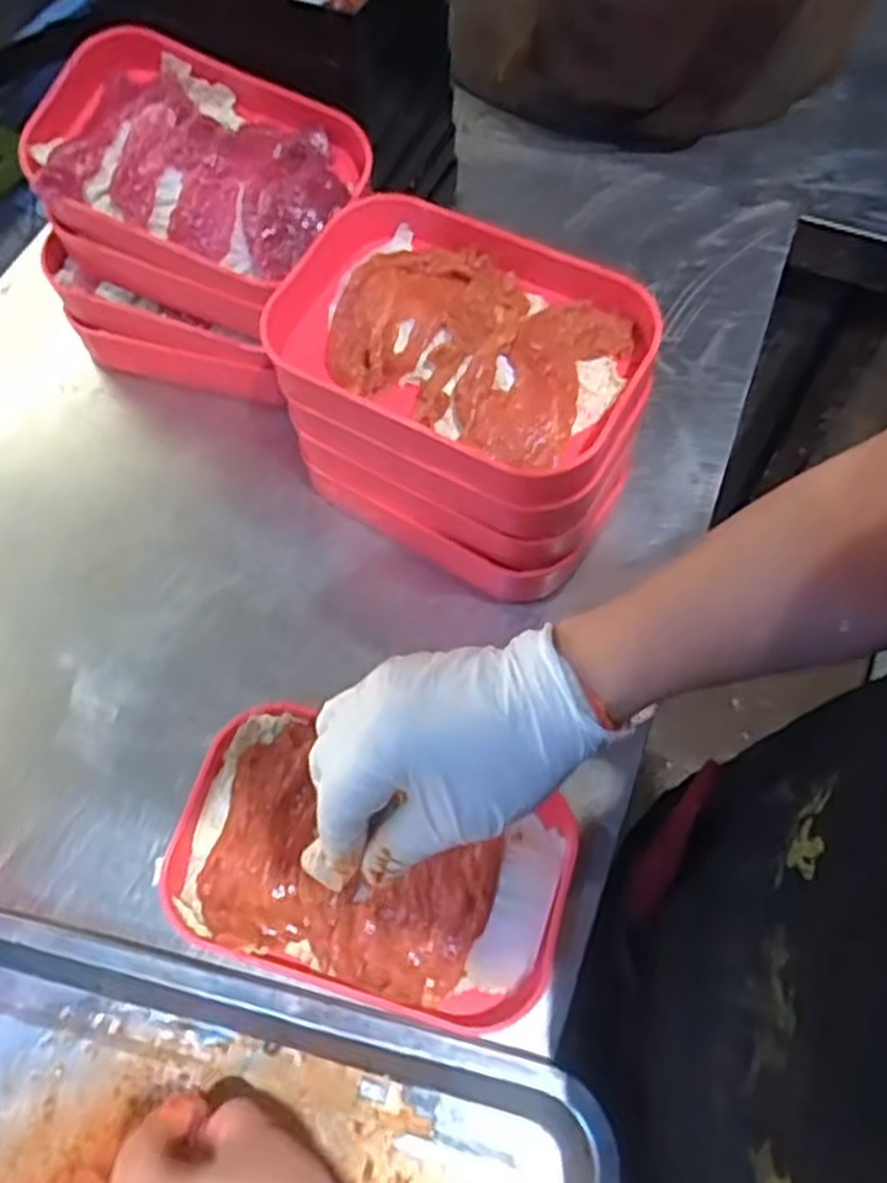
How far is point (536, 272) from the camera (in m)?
0.416
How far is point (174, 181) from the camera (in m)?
0.470
